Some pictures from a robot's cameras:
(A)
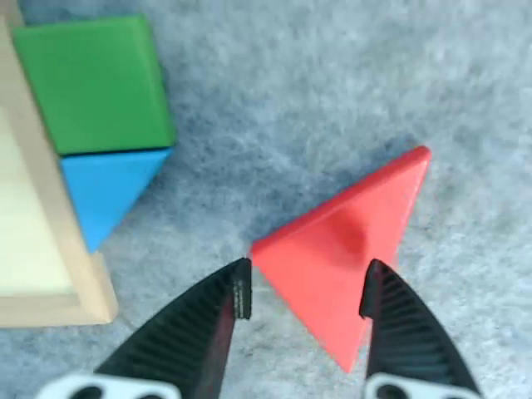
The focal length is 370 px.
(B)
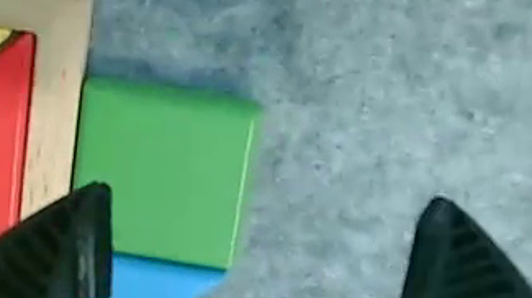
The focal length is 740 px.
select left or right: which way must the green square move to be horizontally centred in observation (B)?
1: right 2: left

1

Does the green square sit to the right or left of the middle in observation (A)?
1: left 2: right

1

